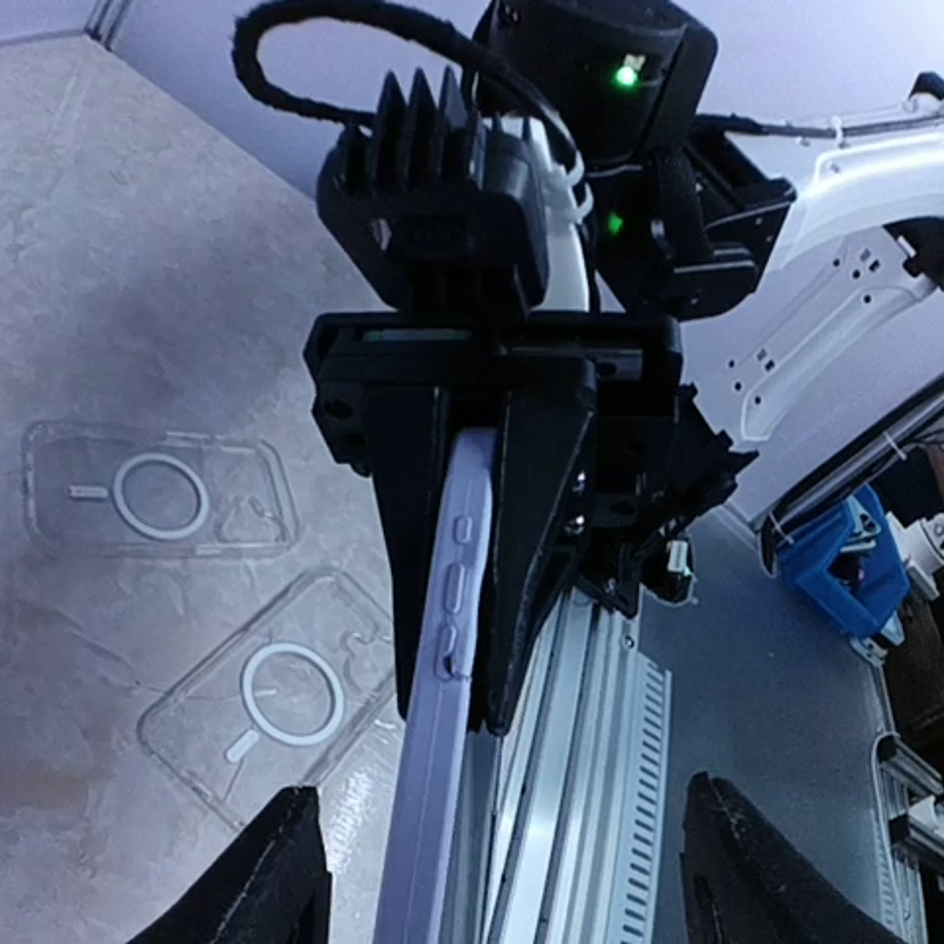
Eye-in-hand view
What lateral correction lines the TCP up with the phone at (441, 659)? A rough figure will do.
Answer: For the phone at (441, 659): 1 centimeter to the left.
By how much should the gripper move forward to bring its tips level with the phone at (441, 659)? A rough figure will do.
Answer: 4 centimeters forward.
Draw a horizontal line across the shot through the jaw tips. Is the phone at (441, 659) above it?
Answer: Yes.
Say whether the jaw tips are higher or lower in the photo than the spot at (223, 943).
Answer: The jaw tips are higher in the photo.
